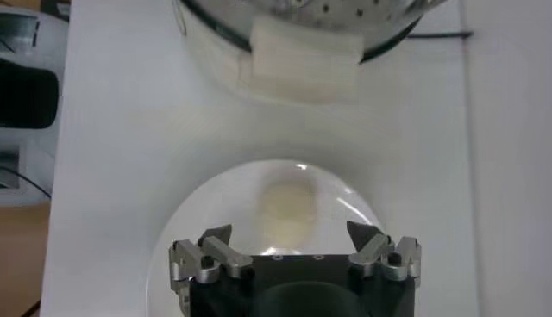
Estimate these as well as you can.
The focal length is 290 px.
The camera is separated from the spot at [172, 108] by 0.386 metres.
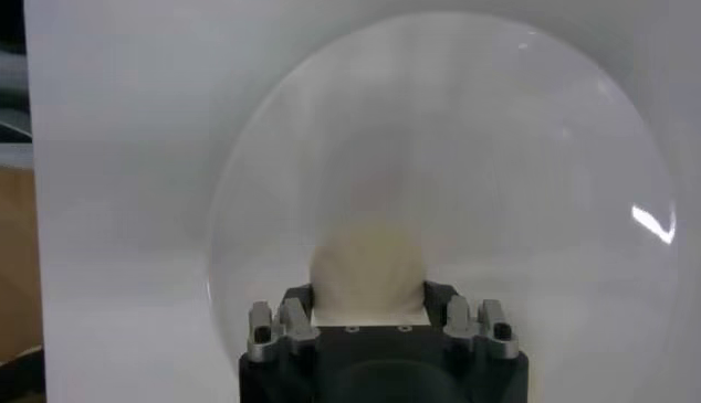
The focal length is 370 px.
The camera is separated from the round cream-white dough bun at [367, 267] by 0.226 metres.
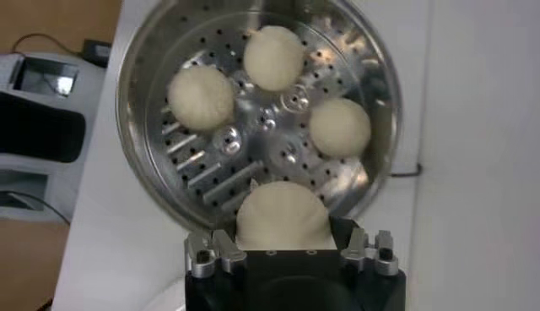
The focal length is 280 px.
The camera is separated from the tray at [254, 174] by 0.339 metres.
